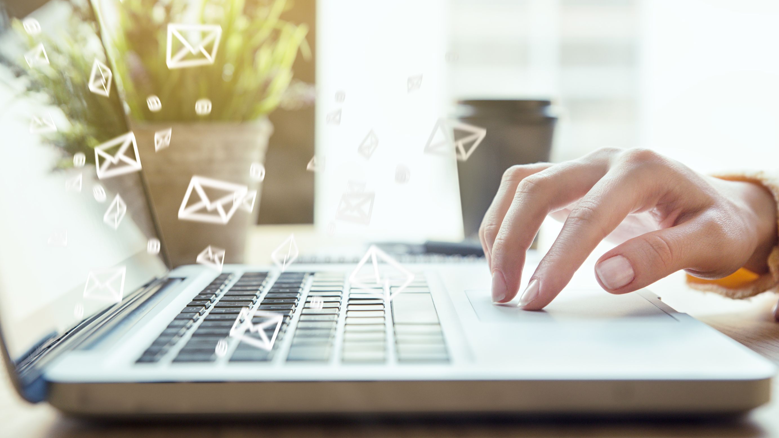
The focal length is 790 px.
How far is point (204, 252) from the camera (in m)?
0.573
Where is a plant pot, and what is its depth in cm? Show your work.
Pixel: (202, 162)
Edge pixels: (187, 264), (210, 122)
Size in the image = √((210 - 187)² + (264 - 122)²) = 144 px
True size ≈ 10.4 cm
Distance = focal length · true size / size in the image = 790 · 10.4 / 144 = 57.1 cm
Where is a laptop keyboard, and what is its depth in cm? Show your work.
Pixel: (305, 322)
Edge pixels: (165, 327), (438, 322)
Size in the image = √((438 - 165)² + (327 - 322)²) = 273 px
True size ≈ 11.9 cm
Distance = focal length · true size / size in the image = 790 · 11.9 / 273 = 34.4 cm
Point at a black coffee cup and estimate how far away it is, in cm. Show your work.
Pixel: (500, 149)
Edge pixels: (464, 234), (530, 99)
Size in the image = √((530 - 464)² + (234 - 99)²) = 150 px
True size ≈ 11.2 cm
Distance = focal length · true size / size in the image = 790 · 11.2 / 150 = 59.0 cm
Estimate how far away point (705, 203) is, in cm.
42.9
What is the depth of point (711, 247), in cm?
41.9
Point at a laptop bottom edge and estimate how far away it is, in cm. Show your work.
Pixel: (405, 395)
Edge pixels: (47, 395), (768, 395)
Size in the image = 768 - 47 = 721 px
True size ≈ 26.2 cm
Distance = focal length · true size / size in the image = 790 · 26.2 / 721 = 28.7 cm
